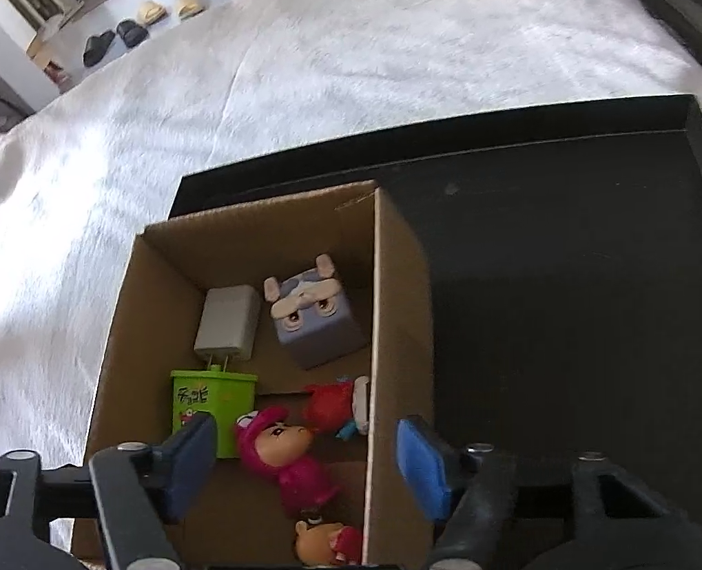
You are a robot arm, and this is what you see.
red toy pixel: column 333, row 405
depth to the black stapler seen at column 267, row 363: Not in view
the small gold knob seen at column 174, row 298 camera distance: Not found
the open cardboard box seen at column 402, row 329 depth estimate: 22.3 centimetres
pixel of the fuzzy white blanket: column 361, row 19
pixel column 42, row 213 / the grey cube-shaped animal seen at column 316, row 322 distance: 46.0 centimetres
